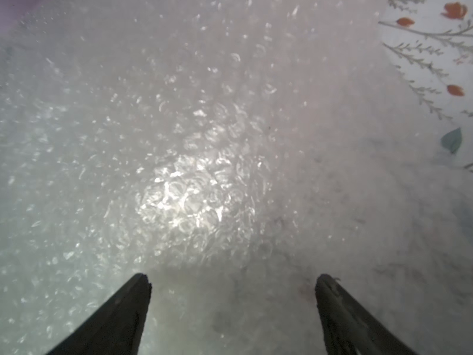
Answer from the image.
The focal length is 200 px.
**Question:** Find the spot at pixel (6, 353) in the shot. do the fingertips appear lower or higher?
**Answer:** higher

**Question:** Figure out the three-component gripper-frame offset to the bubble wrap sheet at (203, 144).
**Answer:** left 23mm; up 39mm; forward 83mm

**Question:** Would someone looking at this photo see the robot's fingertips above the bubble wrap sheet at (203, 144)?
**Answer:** no

